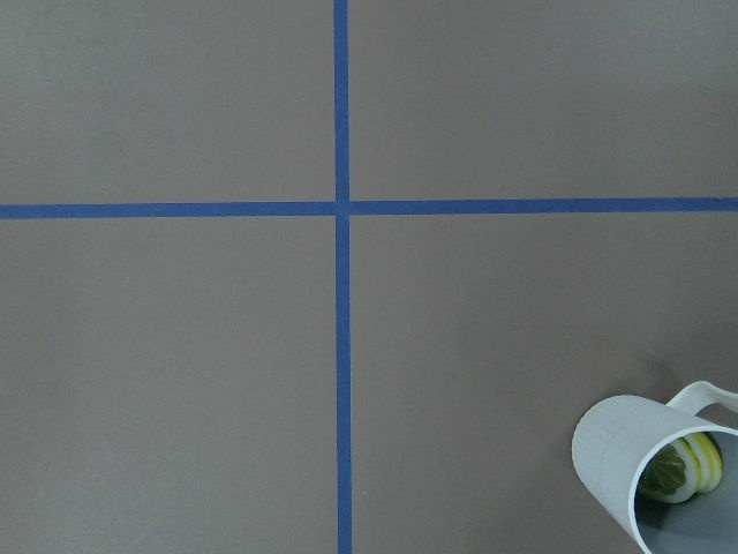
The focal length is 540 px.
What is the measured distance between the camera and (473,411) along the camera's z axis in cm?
37.9

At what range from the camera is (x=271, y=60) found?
382 mm

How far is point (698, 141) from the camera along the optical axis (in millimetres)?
379

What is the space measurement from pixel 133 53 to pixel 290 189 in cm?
14.9

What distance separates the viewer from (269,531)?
14.92 inches

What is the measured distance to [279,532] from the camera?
14.91 inches

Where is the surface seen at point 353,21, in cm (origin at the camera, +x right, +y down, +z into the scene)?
(-1.1, -18.4, 38.2)

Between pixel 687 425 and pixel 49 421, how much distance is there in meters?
0.410

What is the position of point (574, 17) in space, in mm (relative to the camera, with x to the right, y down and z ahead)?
(146, -187, 381)

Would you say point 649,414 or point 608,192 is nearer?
point 649,414

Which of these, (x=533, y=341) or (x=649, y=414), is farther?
(x=533, y=341)

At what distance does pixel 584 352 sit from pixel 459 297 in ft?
0.314

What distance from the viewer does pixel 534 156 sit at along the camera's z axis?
0.380m

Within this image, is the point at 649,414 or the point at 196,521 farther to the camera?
the point at 196,521

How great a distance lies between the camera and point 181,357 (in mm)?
381

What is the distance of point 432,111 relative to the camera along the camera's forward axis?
38.1 centimetres

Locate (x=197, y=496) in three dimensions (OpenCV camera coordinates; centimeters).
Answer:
(-12.2, 15.3, 38.0)

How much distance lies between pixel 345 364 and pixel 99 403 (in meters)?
0.177

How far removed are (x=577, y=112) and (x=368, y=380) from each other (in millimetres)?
240

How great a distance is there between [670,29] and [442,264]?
0.234 metres

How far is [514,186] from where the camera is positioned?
14.96 inches
